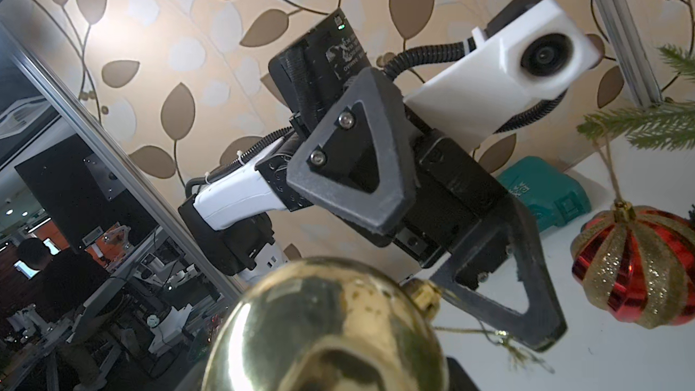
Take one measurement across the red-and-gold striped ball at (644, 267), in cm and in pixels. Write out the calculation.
True size ≈ 7.2 cm
Edge pixels: (628, 321), (662, 210)
Size in the image = √((662 − 628)² + (321 − 210)²) = 116 px
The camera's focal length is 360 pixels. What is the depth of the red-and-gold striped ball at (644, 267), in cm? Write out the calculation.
Depth = focal length × true size / size in the image = 360 × 7.2 / 116 = 22.3 cm
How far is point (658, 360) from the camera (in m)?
0.431
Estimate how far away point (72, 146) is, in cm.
83.3
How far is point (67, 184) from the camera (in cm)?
82.0
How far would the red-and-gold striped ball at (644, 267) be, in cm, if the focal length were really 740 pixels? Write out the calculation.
Depth = focal length × true size / size in the image = 740 × 7.2 / 116 = 45.9 cm
